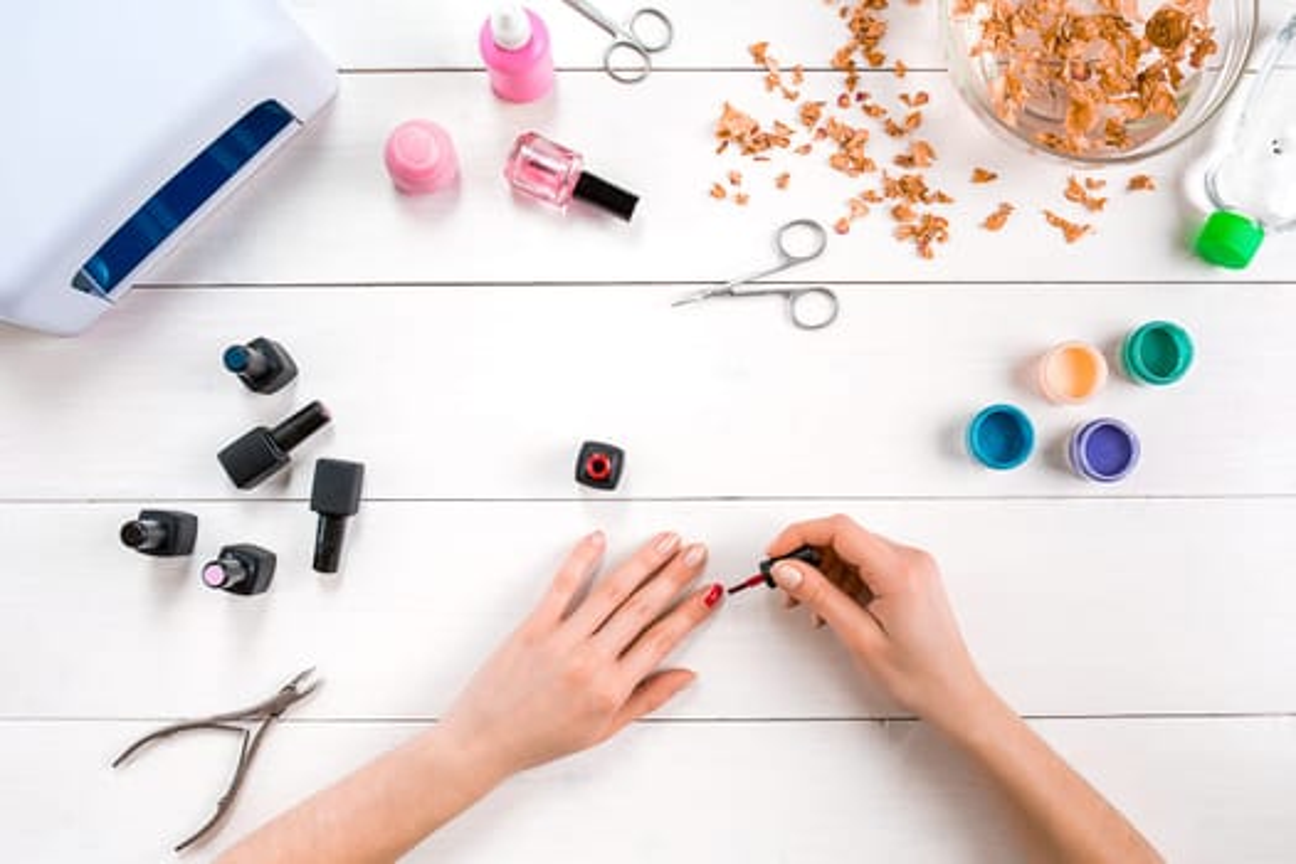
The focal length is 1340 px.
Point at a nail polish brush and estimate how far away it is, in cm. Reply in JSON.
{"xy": [771, 566], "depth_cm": 74.7}
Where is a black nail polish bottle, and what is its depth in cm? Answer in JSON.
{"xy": [270, 448], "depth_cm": 75.9}
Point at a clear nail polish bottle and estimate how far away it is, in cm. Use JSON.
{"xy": [561, 178], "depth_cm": 77.1}
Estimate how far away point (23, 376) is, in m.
0.787
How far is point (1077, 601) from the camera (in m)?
0.789
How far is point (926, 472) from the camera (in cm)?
78.6
